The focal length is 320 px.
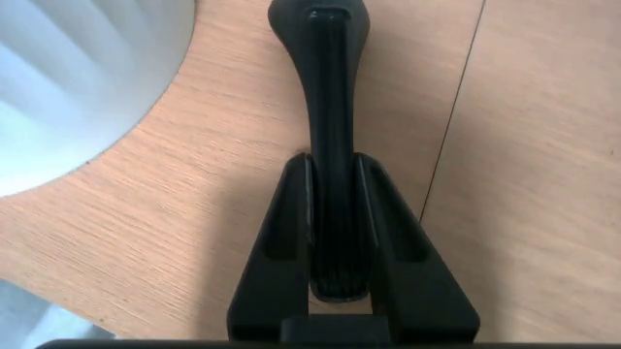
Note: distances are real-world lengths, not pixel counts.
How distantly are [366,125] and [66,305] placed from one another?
15.5cm

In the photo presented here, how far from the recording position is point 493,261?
135 mm

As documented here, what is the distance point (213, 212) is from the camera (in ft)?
0.468

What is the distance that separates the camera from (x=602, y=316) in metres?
0.126

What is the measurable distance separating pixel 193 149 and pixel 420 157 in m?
0.108

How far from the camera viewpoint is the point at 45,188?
14.8 centimetres

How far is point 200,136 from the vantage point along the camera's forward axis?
15.4 cm

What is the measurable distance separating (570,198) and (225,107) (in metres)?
0.165

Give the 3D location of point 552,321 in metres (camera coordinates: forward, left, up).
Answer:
(0.126, -0.097, -0.059)

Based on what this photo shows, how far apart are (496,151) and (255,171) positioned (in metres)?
0.113

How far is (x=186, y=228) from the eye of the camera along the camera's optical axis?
141 mm

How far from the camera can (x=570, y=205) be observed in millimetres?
140

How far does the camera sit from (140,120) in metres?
0.155

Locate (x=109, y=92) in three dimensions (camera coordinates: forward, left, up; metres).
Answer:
(0.138, 0.088, 0.036)

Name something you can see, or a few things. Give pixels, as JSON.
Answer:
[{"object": "black utensil handle", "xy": [326, 145]}]
